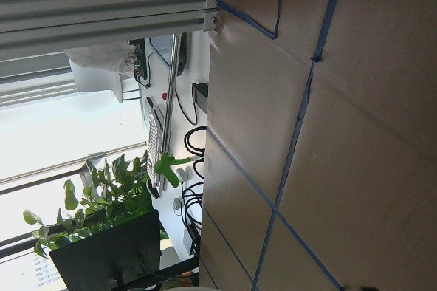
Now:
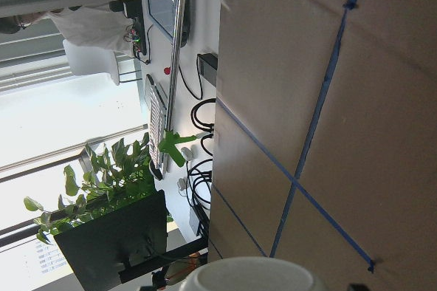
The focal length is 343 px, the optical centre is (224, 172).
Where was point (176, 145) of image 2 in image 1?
[172, 167]
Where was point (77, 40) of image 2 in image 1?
[81, 62]
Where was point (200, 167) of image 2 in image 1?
[194, 188]
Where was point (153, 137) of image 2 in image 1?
[150, 156]
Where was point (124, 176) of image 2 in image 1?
[123, 192]
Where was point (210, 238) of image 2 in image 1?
[201, 259]
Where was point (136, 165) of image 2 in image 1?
[135, 181]
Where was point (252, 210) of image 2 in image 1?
[238, 233]
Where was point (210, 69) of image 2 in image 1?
[203, 98]
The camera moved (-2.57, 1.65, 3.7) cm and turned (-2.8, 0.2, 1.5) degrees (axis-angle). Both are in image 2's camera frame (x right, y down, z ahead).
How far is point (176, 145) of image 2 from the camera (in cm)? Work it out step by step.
In image 1: (172, 167)
Lens distortion: small
Corrected for the turn = (172, 167) rotated by (2.8, -0.2, -1.5) degrees = (170, 152)
Shift in y = 152 - 145 = 7 px, too small to triangulate
Depth ≈ 117.8 cm
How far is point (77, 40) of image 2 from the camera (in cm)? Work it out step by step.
In image 1: (81, 62)
Lens distortion: small
Corrected for the turn = (81, 62) rotated by (2.8, -0.2, -1.5) degrees = (74, 47)
Shift in y = 47 - 40 = 7 px, too small to triangulate
Depth ≈ 143.7 cm
